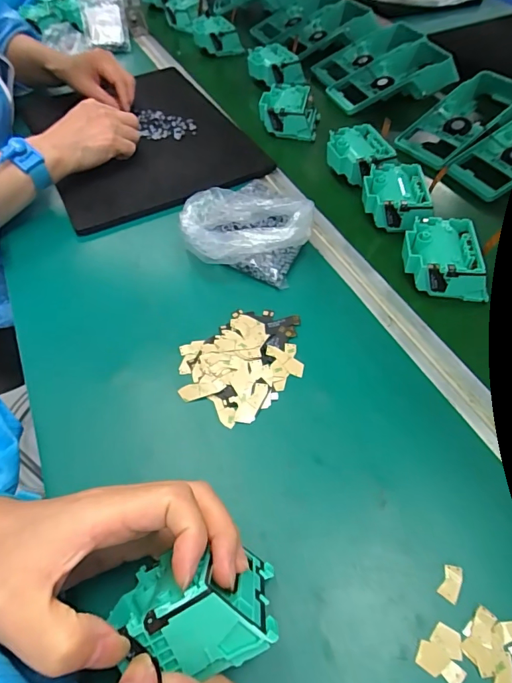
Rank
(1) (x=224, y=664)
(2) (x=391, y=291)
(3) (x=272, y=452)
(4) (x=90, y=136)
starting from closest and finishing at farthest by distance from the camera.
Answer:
(1) (x=224, y=664), (3) (x=272, y=452), (2) (x=391, y=291), (4) (x=90, y=136)

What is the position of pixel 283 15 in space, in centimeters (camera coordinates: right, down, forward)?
(5.7, -66.7, 88.5)

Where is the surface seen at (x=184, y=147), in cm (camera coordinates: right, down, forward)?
(-9.7, -26.3, 58.4)

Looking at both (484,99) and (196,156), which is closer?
(196,156)

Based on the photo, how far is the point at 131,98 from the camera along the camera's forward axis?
2.023 feet

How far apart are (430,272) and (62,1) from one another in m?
0.94

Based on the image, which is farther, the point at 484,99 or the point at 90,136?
the point at 484,99

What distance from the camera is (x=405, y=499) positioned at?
288mm

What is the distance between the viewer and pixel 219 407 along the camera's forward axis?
0.34m

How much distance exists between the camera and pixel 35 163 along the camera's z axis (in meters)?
0.46

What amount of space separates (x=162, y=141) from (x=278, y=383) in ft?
1.37

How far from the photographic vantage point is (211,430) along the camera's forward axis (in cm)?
32.9

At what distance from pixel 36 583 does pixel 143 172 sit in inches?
18.76

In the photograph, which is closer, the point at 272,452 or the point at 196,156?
the point at 272,452

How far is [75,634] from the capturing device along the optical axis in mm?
169

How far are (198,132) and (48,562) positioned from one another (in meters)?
0.57

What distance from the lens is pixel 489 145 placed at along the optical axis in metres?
0.55

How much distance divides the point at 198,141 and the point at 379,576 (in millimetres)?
558

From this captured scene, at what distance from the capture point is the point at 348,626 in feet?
0.80

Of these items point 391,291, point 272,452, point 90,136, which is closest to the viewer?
point 272,452

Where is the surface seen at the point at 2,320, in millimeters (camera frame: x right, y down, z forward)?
(-325, -27, 549)

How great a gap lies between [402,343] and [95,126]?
1.376ft

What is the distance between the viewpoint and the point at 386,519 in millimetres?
280
